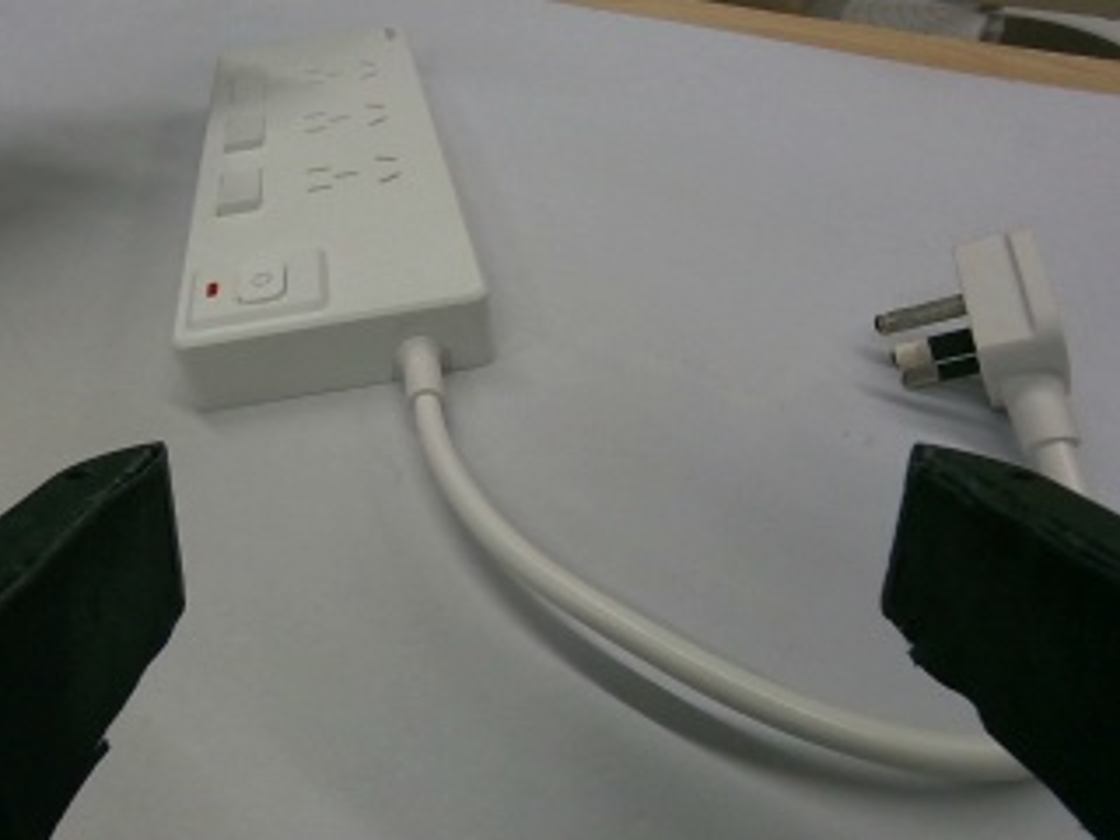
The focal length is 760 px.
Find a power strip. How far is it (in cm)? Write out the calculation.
Location: (330, 264)
Edges: (191, 236), (453, 193)
Size in pixels = √((453 - 191)² + (236 - 193)²) = 266 px
Real size ≈ 8.3 cm
Depth = focal length × real size / size in pixels = 760 × 8.3 / 266 = 23.7 cm
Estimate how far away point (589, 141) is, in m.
0.309
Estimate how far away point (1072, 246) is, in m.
0.237
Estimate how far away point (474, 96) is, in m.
0.347
